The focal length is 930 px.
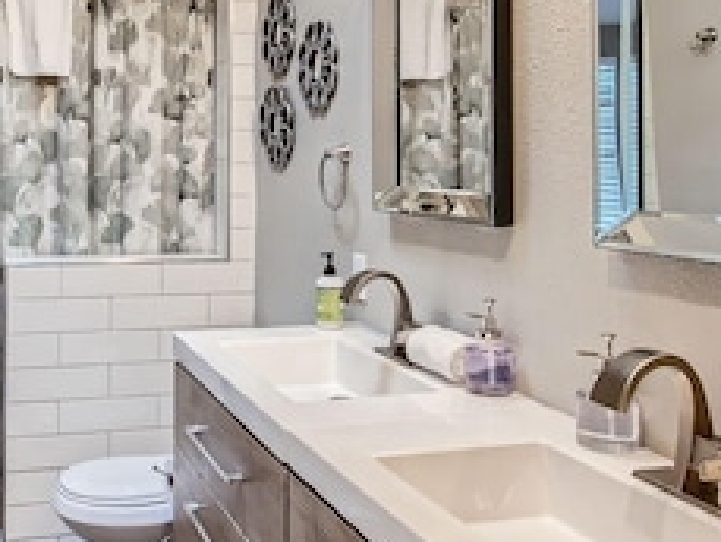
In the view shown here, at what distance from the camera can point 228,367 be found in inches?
78.5

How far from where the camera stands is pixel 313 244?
269 cm

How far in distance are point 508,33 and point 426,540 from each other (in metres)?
1.00

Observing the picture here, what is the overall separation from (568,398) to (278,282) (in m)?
1.35

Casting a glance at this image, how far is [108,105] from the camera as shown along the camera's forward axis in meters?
2.99

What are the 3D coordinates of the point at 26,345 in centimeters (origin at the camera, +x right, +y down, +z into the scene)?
(-104, 23, 282)

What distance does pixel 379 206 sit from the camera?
2264 millimetres

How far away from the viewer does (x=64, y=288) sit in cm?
285

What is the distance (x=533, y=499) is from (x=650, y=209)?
47cm

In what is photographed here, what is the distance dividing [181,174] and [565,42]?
1.75 m

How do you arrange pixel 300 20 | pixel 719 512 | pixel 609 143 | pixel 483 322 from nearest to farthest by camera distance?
pixel 719 512 → pixel 609 143 → pixel 483 322 → pixel 300 20

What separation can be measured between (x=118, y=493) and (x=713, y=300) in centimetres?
161

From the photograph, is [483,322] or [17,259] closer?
[483,322]

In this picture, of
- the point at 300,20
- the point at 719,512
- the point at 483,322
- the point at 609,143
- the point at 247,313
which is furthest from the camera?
the point at 247,313

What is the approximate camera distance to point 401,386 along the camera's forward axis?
2024 mm

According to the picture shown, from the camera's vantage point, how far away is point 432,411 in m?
1.72

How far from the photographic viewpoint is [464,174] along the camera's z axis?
1.94 metres

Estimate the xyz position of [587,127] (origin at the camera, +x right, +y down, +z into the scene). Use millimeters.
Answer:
(365, -249, 1644)

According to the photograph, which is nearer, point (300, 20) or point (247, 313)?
point (300, 20)

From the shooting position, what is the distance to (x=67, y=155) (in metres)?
2.95

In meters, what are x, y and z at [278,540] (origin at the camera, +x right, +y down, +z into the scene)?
(-0.15, 0.44, 1.67)

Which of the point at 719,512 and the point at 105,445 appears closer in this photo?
the point at 719,512

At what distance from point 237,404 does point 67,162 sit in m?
1.46
